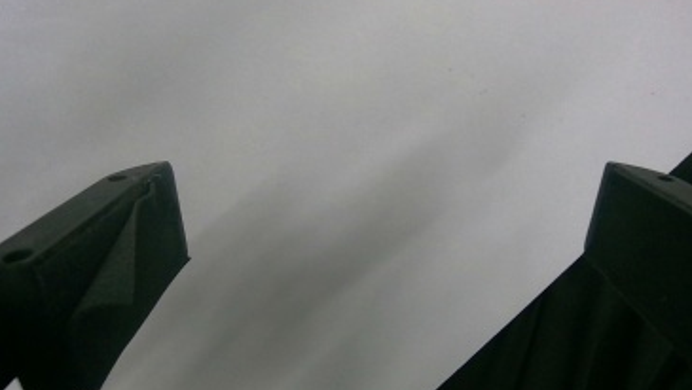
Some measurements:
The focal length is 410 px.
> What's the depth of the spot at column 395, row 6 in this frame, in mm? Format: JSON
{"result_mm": 124}
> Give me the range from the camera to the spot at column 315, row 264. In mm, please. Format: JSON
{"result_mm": 132}
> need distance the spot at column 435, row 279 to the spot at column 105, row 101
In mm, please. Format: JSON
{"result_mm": 113}
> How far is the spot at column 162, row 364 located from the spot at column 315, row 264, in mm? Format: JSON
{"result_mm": 56}
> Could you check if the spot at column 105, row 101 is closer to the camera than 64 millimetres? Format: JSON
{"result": false}
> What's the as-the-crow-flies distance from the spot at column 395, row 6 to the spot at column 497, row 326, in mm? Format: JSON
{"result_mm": 115}
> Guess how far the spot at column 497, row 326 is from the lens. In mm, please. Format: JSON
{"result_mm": 147}
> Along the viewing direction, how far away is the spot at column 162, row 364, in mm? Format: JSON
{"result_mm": 129}
